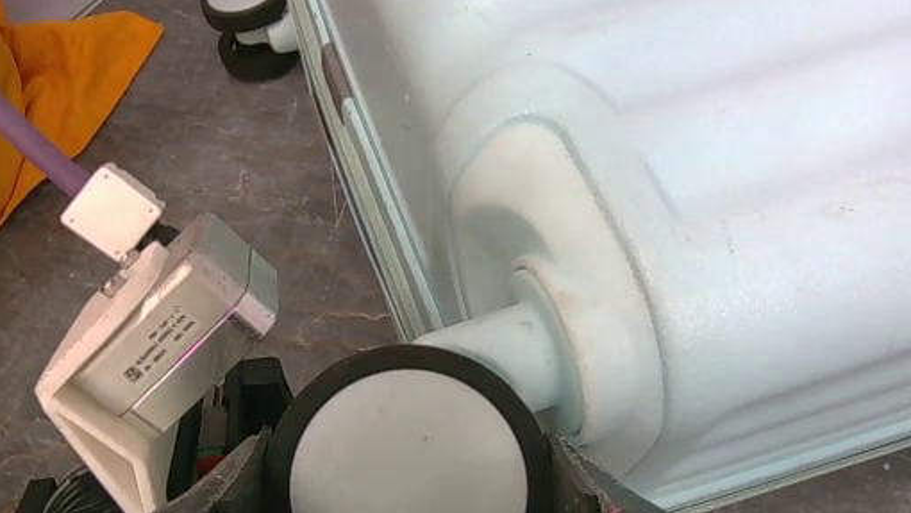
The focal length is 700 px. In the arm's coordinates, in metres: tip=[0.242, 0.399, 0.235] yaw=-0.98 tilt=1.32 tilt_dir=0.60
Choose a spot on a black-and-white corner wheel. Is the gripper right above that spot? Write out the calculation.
Black-and-white corner wheel: pixel (408, 508)
Spot straight below the gripper: (413, 455)
Offset right in the picture ≈ 0.001 m
Offset up in the picture ≈ -0.015 m
Picture right, in the arm's axes = (cos(yaw), sin(yaw)) = (cos(-0.98), sin(-0.98)) = (0.557, -0.830)
Picture up, in the arm's axes = (-sin(yaw), cos(yaw)) = (0.830, 0.557)
Move = offset right × picture right + offset up × picture up = 0.001 × (0.557, -0.830) + (-0.015) × (0.830, 0.557) = (-0.012, -0.009) m
Goal = tip + move = (0.242, 0.399) + (-0.012, -0.009) = (0.230, 0.390) m
Distance to move = √((-0.012)² + (-0.009)²) = 0.015 m
Lined up (within 0.02 m)? 0.015 < 0.02, so yes
